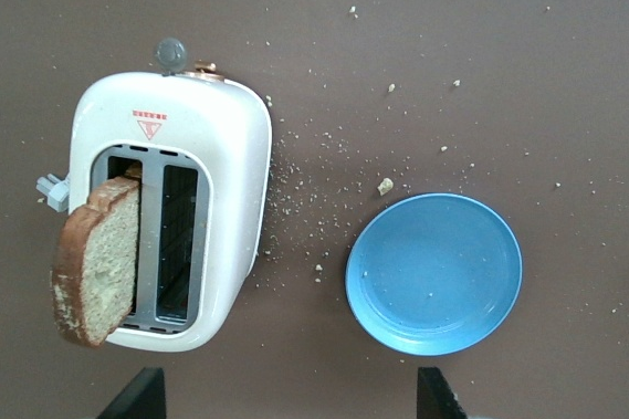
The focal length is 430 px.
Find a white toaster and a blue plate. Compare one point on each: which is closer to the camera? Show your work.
White toaster: at (197, 127), depth: about 29.9 cm
Blue plate: at (434, 268), depth: about 49.5 cm
Depths: 29.9 < 49.5
Closer to the camera: white toaster
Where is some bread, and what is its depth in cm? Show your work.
Location: (93, 271)
Opposite edges: (88, 345), (99, 187)
Size in the image = sqrt((99 - 88)^2 + (345 - 187)^2) = 158 px
Physical size: about 10.4 cm
Depth = focal length * physical size / size in the image = 430 * 10.4 / 158 = 28.3 cm
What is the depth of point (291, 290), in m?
0.51
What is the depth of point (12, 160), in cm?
46.7
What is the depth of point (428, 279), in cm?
50.0
